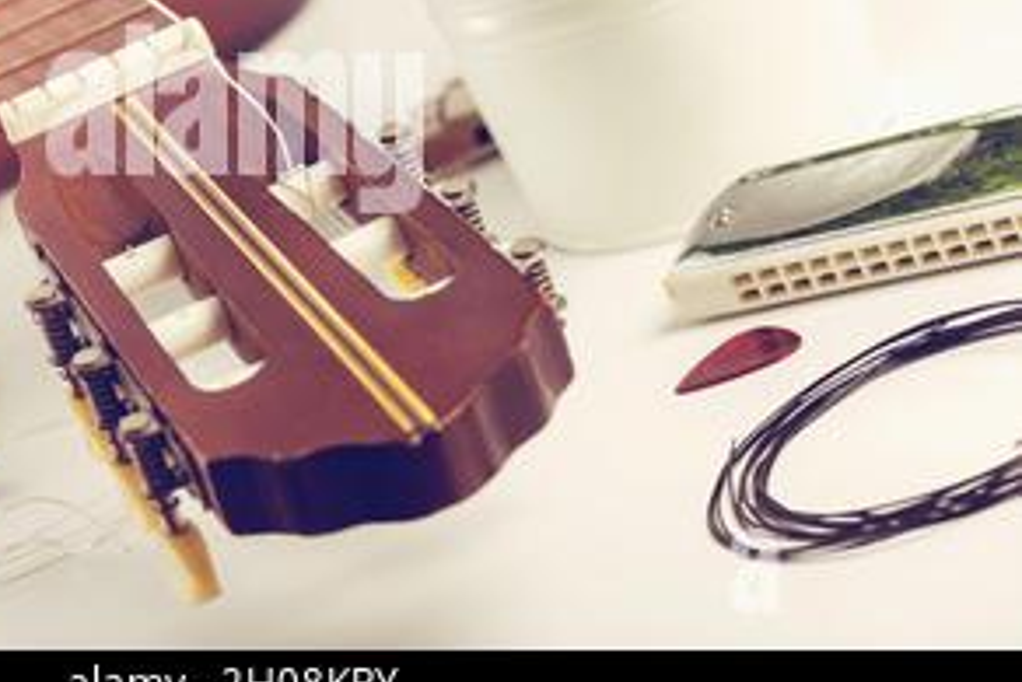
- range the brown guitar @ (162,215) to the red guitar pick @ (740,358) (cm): 14
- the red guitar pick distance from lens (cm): 93
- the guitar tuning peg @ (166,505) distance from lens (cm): 86
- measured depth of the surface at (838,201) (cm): 94
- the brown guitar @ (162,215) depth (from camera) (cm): 91
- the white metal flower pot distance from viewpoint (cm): 98
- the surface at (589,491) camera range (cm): 91
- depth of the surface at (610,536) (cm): 89
